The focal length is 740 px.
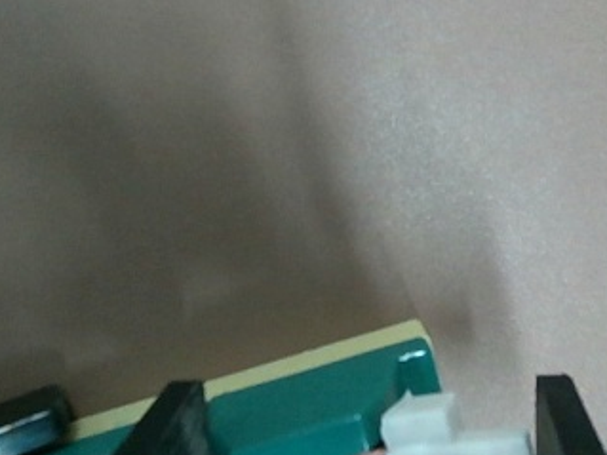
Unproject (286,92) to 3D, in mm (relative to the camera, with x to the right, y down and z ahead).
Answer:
(-4, -34, 184)

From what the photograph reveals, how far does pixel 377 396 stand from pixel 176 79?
89 millimetres

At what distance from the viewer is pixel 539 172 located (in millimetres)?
187

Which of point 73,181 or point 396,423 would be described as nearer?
point 396,423

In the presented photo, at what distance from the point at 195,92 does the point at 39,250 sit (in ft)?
0.17

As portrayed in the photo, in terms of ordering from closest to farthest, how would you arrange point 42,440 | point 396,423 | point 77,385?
point 396,423
point 42,440
point 77,385

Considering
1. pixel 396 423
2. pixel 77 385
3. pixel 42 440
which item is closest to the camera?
pixel 396 423

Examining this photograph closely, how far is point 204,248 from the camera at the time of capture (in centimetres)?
19.0

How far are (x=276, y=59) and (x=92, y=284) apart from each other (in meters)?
0.07

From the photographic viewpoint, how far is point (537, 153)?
186mm

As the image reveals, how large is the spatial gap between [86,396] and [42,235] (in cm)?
4.1

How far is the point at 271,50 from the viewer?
18.3 centimetres

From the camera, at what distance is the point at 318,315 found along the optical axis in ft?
0.63

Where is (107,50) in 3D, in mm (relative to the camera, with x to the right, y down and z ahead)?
(-47, -43, 183)

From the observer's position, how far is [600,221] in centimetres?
18.9

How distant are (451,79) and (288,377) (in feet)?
0.27

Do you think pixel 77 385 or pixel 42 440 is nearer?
pixel 42 440

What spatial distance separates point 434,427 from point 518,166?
2.99 inches

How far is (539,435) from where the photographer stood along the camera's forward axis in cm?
14.3

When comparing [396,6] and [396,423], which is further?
[396,6]

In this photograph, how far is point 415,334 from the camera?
0.589ft

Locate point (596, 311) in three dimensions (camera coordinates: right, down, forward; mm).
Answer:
(79, 23, 193)

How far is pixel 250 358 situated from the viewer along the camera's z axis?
0.19 meters
